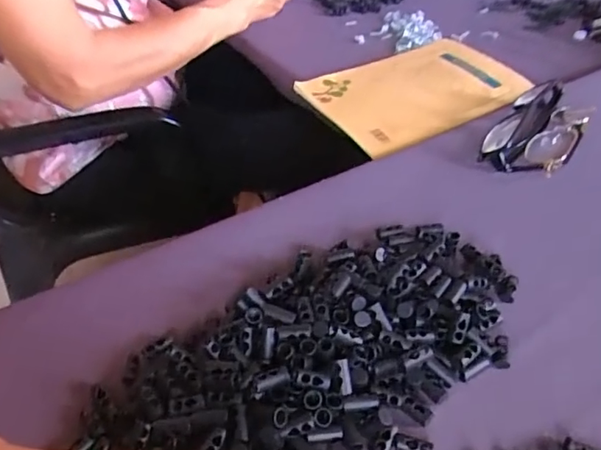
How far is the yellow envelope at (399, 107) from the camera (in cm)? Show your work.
Endpoints: (293, 87), (533, 84)
Physical size ~ 24.4 cm
Size in pixels = sqrt((533 - 293)**2 + (87 - 84)**2) = 240 px
Focal length ~ 540 px
Distance = focal length * physical size / size in pixels = 540 * 24.4 / 240 = 54.9 cm
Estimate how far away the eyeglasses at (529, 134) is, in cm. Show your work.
Endpoints: (562, 84), (496, 169)
Physical size ~ 9.4 cm
Size in pixels = sqrt((562 - 496)**2 + (169 - 84)**2) = 108 px
Distance = focal length * physical size / size in pixels = 540 * 9.4 / 108 = 47.0 cm
